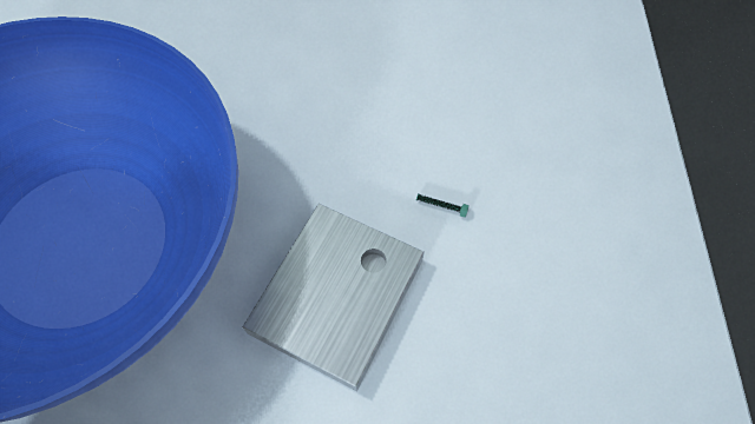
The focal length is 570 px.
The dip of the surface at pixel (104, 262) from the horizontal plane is 0°.
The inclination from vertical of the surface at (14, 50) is 19°.
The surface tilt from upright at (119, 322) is 55°.
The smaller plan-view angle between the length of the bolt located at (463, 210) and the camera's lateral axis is 18°.
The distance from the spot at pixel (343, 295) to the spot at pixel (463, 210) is 7 centimetres.
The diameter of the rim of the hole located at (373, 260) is 1 centimetre.
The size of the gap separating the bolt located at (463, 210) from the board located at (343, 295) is 3 centimetres.
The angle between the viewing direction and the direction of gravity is 26°.
